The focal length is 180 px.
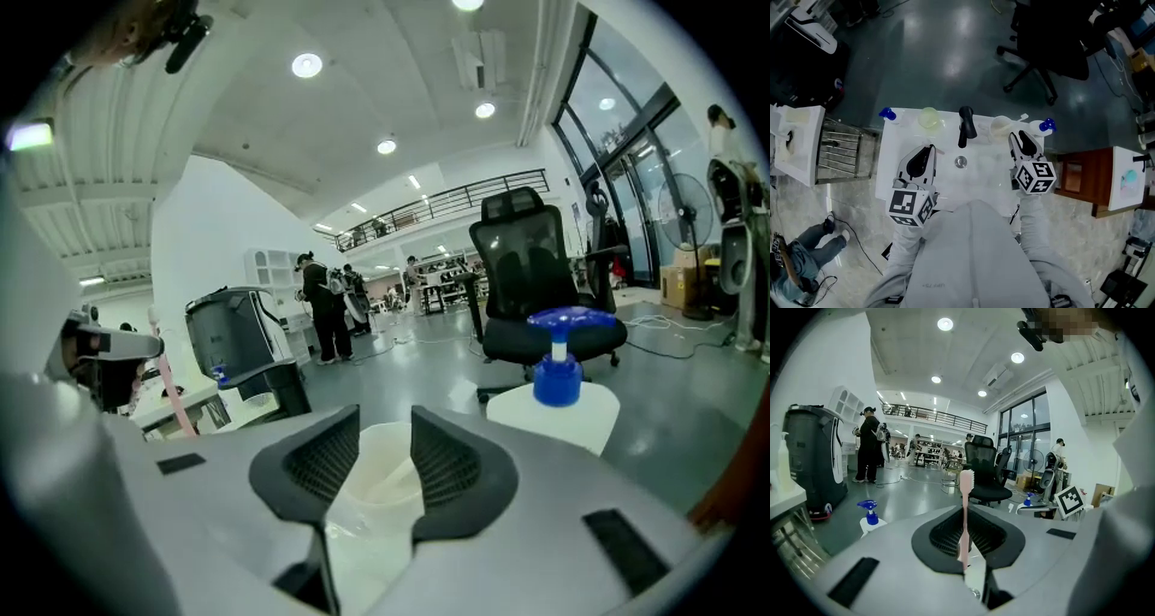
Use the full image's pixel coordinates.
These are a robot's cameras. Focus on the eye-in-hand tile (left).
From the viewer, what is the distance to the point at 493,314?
877mm

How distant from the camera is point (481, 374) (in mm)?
1220

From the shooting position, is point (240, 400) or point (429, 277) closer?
point (240, 400)

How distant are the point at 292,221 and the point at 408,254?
13.347 ft

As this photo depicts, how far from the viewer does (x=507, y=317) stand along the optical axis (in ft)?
2.677

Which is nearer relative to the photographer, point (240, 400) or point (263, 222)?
point (240, 400)

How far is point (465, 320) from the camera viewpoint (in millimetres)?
2999

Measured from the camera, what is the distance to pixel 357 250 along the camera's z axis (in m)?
6.199

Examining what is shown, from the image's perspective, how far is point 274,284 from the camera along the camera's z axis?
250.0cm

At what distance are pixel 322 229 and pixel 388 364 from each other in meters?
7.574

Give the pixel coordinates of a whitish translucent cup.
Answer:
(381, 472)

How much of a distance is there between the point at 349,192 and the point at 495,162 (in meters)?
4.919

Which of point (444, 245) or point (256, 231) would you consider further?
point (444, 245)

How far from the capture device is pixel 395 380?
147.1 centimetres

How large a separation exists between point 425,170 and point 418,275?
12.829 ft

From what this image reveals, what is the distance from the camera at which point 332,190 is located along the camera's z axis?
554.9 centimetres

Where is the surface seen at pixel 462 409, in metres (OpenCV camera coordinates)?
(0.433, 0.520, 0.903)

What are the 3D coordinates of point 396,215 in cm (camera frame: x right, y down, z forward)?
(38.7, -345.8, 565.8)
